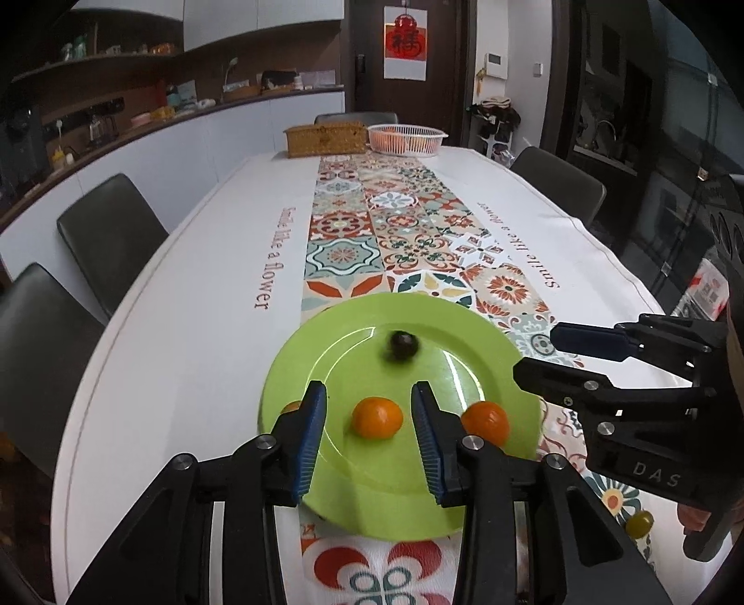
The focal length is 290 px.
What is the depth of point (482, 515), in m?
0.048
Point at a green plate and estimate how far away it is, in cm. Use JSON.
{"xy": [368, 488], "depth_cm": 16.5}
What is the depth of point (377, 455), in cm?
18.7
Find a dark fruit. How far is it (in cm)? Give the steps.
Position in the image: (404, 345)
Endpoints: (404, 331), (404, 361)
Size in the image = 361 - 331 = 30 px
Real size ~ 2.6 cm
Distance from the camera = focal length * real size / size in the image = 290 * 2.6 / 30 = 25.1 cm
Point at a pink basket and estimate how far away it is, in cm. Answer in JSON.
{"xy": [391, 139], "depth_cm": 74.6}
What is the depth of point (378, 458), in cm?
18.5
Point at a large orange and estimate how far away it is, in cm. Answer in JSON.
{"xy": [487, 421], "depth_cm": 16.7}
